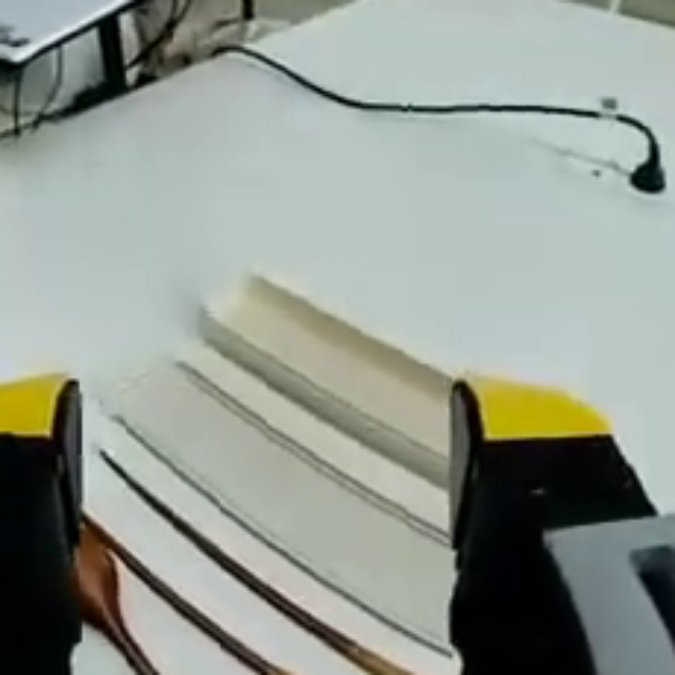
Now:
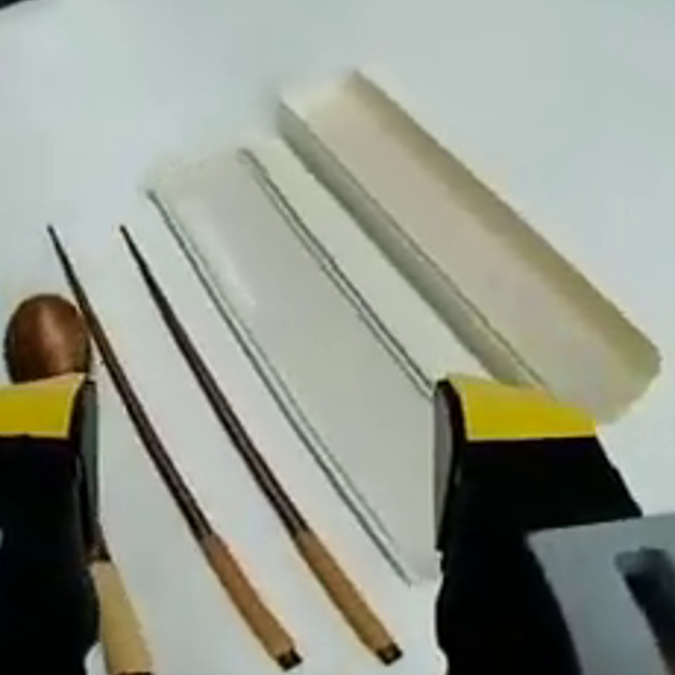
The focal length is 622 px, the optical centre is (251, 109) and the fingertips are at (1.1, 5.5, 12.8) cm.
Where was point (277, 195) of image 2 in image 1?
[222, 394]
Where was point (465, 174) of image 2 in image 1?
[372, 342]
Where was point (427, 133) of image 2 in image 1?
[328, 314]
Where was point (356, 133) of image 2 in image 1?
[270, 328]
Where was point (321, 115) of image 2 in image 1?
[238, 320]
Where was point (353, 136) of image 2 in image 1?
[269, 331]
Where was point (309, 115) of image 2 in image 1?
[230, 322]
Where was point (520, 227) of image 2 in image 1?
[435, 375]
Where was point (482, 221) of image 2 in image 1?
[399, 376]
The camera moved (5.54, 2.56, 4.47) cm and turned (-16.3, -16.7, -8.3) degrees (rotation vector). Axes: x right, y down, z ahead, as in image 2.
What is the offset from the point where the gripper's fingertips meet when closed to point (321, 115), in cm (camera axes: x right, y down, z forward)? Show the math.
Match in image 1: (238, 320)
Lens distortion: small
Corrected for the turn = (238, 320) rotated by (16.3, 16.7, 8.3) degrees = (402, 148)
Shift in x = 402 − 321 = 81 px
Pixels from centre = 402 − 251 = 151 px
Depth = (focal length × move right − pixels from centre × move ahead) ÷ shift = (622 × 5.54 − 151 × 4.47) ÷ 81 = (3445.88 − 674.97) ÷ 81 = 2770.91 ÷ 81 = 34.2 cm
Right of the camera = (x − centre x) × depth ÷ focal length = (321 − 251) × 34.2 ÷ 622 = 3.8 cm
Down from the camera = (y − centre y) × depth ÷ focal length = (115 − 109) × 34.2 ÷ 622 = 0.3 cm
Offset = (right, down, depth) − fingertips = (3.8, 0.3, 34.2) − (1.1, 5.5, 12.8) = (2.7, -5.2, 21.4) cm
Between the fingers? no
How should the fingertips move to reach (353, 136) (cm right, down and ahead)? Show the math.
Match in image 1: (269, 331)
Lens distortion: small
Corrected for the turn = (269, 331) rotated by (16.3, 16.7, 8.3) degrees = (431, 164)
Shift in x = 431 − 353 = 78 px
Pixels from centre = 431 − 251 = 180 px
Depth = (focal length × move right − pixels from centre × move ahead) ÷ shift = (622 × 5.54 − 180 × 4.47) ÷ 78 = (3445.88 − 804.6) ÷ 78 = 2641.28 ÷ 78 = 33.9 cm
Right of the camera = (x − centre x) × depth ÷ focal length = (353 − 251) × 33.9 ÷ 622 = 5.6 cm
Down from the camera = (y − centre y) × depth ÷ focal length = (136 − 109) × 33.9 ÷ 622 = 1.5 cm
Offset = (right, down, depth) − fingertips = (5.6, 1.5, 33.9) − (1.1, 5.5, 12.8) = (4.5, -4.0, 21.1) cm
Between the fingers? no
